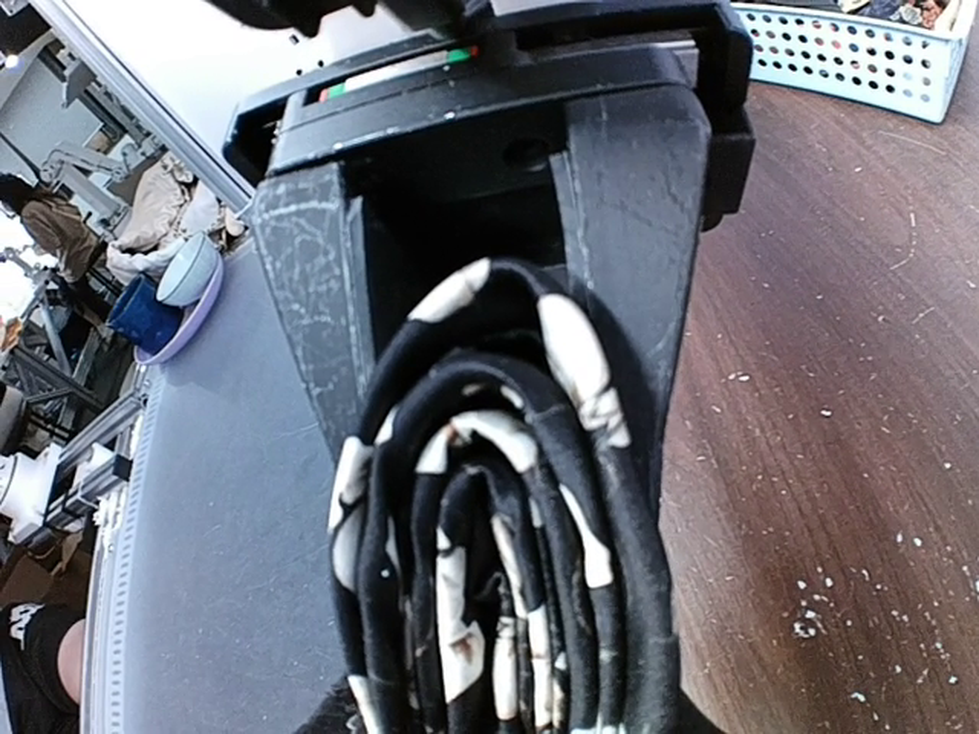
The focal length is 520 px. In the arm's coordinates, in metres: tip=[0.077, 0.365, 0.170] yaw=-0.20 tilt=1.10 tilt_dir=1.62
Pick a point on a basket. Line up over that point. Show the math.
Basket: pixel (895, 68)
Spot straight below the gripper: (505, 642)
Offset right in the picture ≈ 0.278 m
Offset up in the picture ≈ 0.319 m
Picture right, in the arm's axes = (cos(yaw), sin(yaw)) = (cos(-0.20), sin(-0.20)) = (0.980, -0.199)
Picture up, in the arm's axes = (-sin(yaw), cos(yaw)) = (0.199, 0.980)
Move = offset right · picture right + offset up · picture up = 0.278 · (0.980, -0.199) + 0.319 · (0.199, 0.980) = (0.336, 0.257) m
New position = tip + move = (0.077, 0.365) + (0.336, 0.257) = (0.413, 0.622) m
Length of the move = √(0.336² + 0.257²) = 0.423 m
Lined up already (within 0.02 m)? 0.423 ≥ 0.02, so no
